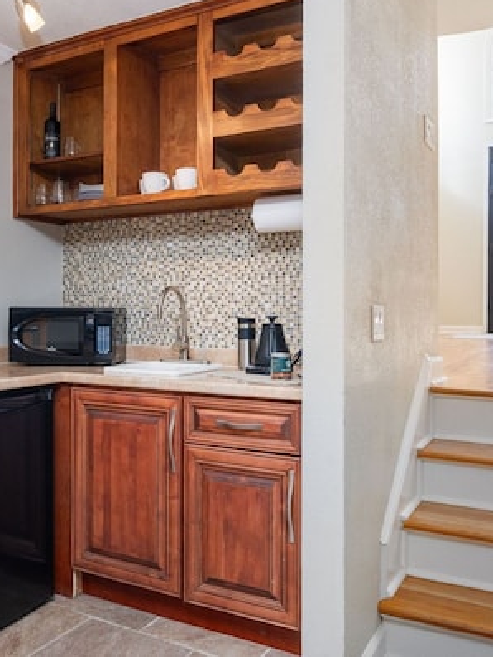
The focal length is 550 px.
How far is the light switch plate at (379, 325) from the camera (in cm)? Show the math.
Opposite edges: (377, 304), (377, 342)
True size ~ 12.5 cm
Size in the image = 342 - 304 = 38 px
Depth = focal length * true size / size in the image = 550 * 12.5 / 38 = 180.9 cm
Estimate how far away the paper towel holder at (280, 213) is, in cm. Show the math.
Opposite edges: (251, 213), (302, 213)
True size ~ 21.4 cm
Size in the image = 302 - 251 = 51 px
Depth = focal length * true size / size in the image = 550 * 21.4 / 51 = 230.8 cm
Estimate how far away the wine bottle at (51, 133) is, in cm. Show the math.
Opposite edges: (52, 101), (52, 158)
True size ~ 30.3 cm
Size in the image = 158 - 101 = 57 px
Depth = focal length * true size / size in the image = 550 * 30.3 / 57 = 292.4 cm
